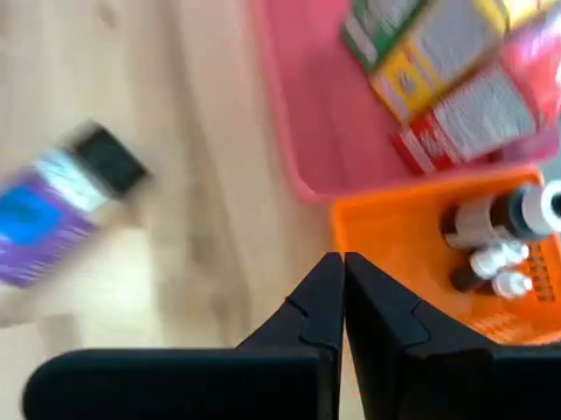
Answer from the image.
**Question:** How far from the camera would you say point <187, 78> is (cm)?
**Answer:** 27.9 cm

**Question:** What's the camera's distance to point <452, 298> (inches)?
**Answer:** 10.9 in

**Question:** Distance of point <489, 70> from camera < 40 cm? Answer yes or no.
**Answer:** yes

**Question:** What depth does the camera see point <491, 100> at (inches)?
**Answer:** 7.5 in

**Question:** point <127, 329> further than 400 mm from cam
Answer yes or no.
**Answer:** no

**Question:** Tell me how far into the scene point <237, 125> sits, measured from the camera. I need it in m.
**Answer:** 0.278 m

